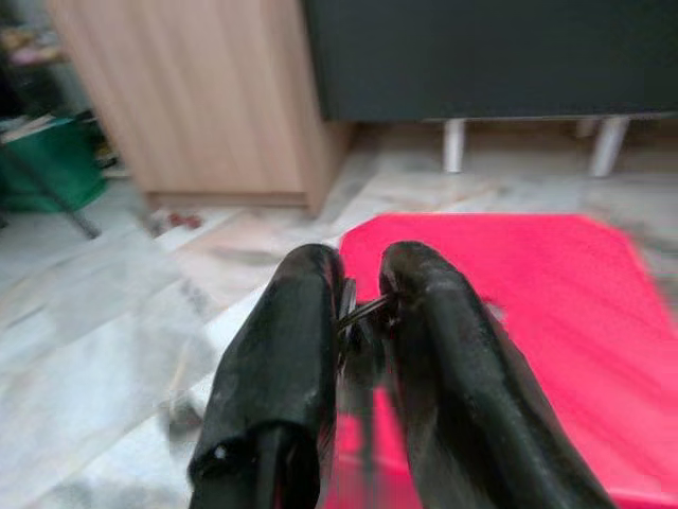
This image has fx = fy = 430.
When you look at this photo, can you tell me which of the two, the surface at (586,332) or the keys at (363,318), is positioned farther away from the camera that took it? the surface at (586,332)
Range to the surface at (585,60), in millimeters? 938mm
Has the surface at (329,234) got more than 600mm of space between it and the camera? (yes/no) yes
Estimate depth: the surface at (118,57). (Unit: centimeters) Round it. 102cm
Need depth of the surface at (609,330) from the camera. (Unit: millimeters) 309mm
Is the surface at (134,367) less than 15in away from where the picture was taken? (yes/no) no
